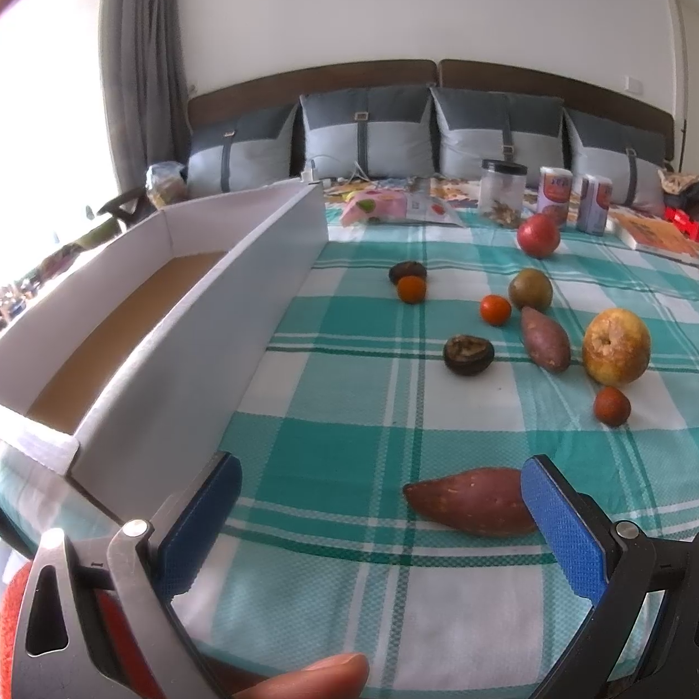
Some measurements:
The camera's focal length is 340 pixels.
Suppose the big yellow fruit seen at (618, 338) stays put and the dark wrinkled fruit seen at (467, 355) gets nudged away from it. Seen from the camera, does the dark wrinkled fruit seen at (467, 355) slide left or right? Left
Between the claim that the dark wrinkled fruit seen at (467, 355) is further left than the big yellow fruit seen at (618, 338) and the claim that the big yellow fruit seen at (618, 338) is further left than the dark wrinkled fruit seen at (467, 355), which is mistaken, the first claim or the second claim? The second claim
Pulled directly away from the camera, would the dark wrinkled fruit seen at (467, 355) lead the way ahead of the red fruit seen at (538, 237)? No
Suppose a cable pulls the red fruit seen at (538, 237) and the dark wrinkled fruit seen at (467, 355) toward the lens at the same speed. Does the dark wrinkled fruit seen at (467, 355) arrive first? Yes
